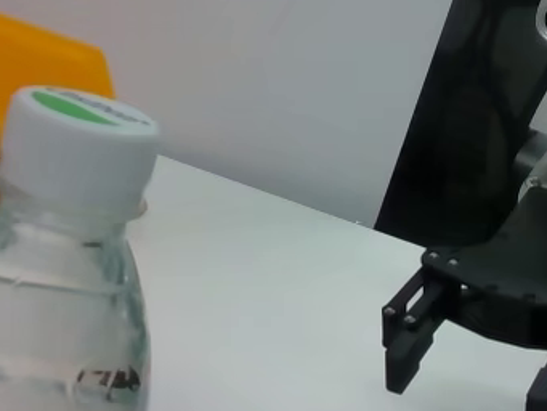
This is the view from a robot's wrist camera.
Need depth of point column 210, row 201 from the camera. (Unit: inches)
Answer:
About 30.5 inches.
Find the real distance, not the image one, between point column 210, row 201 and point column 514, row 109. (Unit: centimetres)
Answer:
About 162.5 centimetres.
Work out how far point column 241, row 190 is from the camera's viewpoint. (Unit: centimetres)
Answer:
About 82.8 centimetres.
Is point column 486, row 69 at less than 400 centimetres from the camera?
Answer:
Yes.
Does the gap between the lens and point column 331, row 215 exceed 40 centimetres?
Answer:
Yes.
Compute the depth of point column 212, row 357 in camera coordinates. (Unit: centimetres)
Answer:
About 51.8 centimetres.
